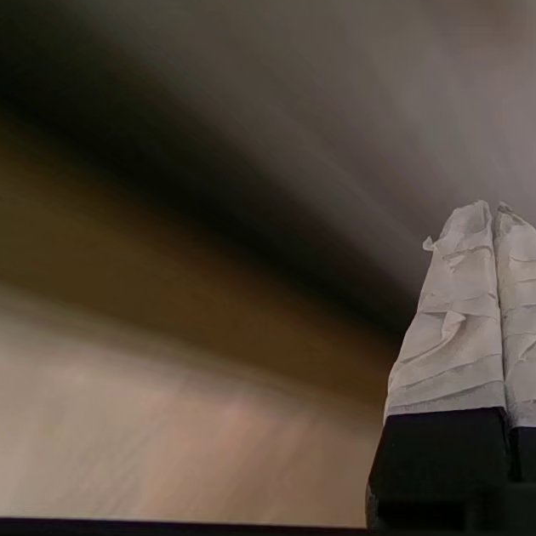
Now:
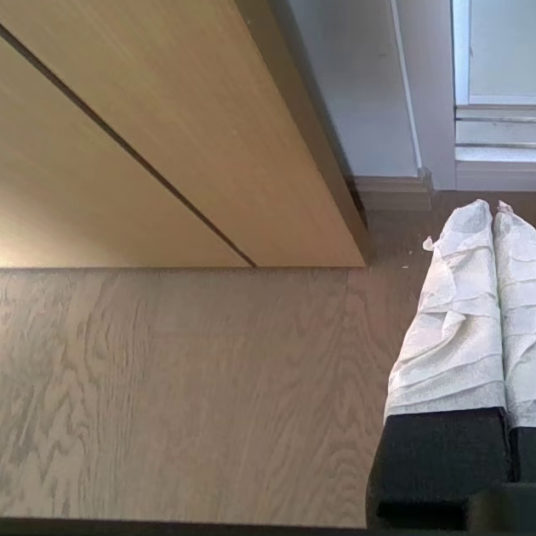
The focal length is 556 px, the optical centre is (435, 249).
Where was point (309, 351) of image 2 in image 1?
out of view
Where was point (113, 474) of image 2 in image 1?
out of view
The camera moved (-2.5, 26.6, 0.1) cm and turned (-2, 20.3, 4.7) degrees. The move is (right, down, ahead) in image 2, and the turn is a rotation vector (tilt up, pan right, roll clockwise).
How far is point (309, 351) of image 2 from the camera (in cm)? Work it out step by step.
Match in image 1: out of view, so can't triangulate
Depth ≈ 73.2 cm
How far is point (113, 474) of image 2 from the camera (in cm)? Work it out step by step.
Match in image 1: out of view, so can't triangulate
Depth ≈ 69.5 cm
